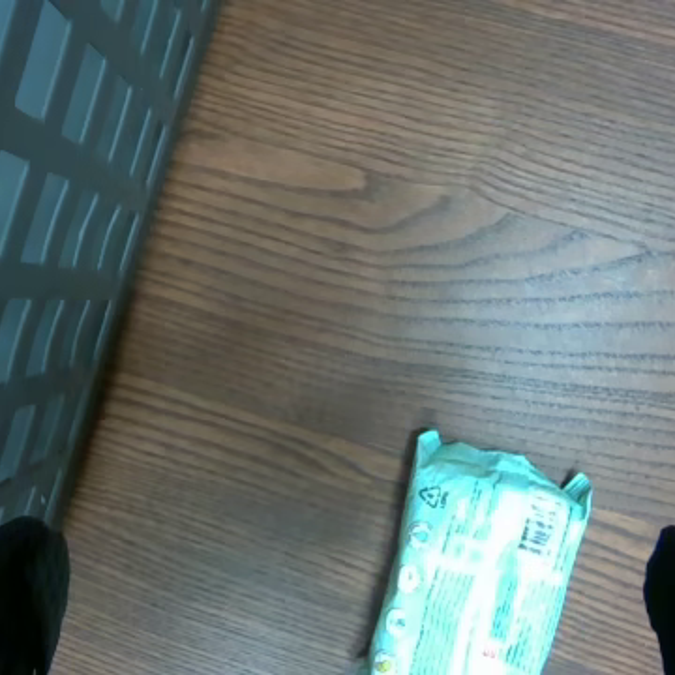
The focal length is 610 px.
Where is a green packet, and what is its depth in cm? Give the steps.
Pixel: (492, 522)
Endpoints: (398, 552), (563, 593)
Span in pixels = sqrt((563 - 398)^2 + (593 - 552)^2) = 170 px
Real span: about 7.1 cm
Depth = focal length * real span / span in pixels = 610 * 7.1 / 170 = 25.5 cm
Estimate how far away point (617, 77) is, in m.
0.272
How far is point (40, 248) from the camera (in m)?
0.184
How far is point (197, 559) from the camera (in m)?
0.293
